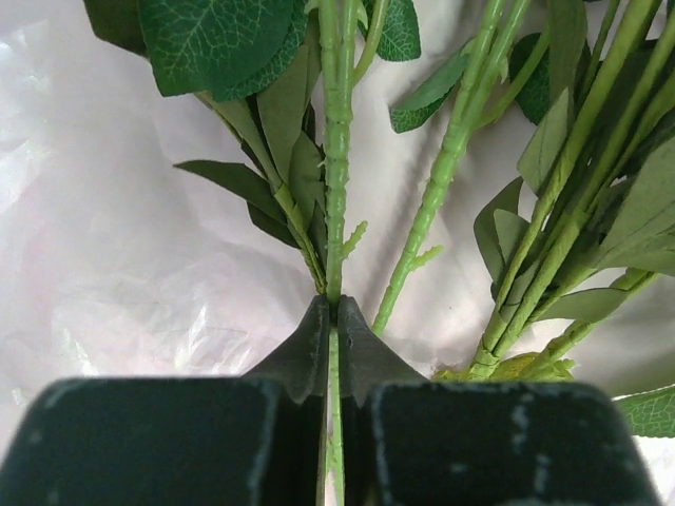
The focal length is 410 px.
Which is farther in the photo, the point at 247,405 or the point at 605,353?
the point at 605,353

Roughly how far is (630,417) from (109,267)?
0.215 metres

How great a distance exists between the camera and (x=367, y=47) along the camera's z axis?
0.387ft

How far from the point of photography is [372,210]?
14.4cm

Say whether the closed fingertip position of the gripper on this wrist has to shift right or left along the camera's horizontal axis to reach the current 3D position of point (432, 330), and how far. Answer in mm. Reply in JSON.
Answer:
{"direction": "right", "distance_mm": 38}

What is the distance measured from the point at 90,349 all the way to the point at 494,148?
0.207 m

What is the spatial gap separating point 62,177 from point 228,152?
7.3 centimetres

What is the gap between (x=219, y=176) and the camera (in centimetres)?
12.5

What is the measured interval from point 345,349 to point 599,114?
7.5 cm

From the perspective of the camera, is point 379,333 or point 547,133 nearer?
point 547,133

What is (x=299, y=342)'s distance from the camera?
0.100 metres

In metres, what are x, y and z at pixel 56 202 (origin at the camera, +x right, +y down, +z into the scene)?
(-0.117, -0.022, 0.168)

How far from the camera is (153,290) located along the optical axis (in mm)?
179

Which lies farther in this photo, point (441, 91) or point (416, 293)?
point (416, 293)

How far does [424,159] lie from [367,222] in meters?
0.030

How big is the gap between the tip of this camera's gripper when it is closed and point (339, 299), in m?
0.013

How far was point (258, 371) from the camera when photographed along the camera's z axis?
81 millimetres

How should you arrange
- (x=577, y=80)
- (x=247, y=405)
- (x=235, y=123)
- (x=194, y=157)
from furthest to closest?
(x=194, y=157) > (x=235, y=123) > (x=577, y=80) > (x=247, y=405)

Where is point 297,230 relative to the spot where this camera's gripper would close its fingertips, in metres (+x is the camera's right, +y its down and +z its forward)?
(-0.012, -0.026, -0.020)

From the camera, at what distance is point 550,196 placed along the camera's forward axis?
0.098 m

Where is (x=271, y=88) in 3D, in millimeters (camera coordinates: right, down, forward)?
(-18, -43, 104)

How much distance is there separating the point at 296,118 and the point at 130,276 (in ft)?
0.374

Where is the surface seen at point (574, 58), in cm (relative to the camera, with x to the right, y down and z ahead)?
(5.0, -4.3, 8.8)

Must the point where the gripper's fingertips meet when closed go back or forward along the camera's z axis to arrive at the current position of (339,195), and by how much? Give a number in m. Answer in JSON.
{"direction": "back", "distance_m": 0.029}

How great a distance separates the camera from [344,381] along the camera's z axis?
7.5 centimetres

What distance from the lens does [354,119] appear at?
132 mm

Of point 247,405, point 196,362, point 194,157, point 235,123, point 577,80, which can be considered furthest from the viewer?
point 196,362
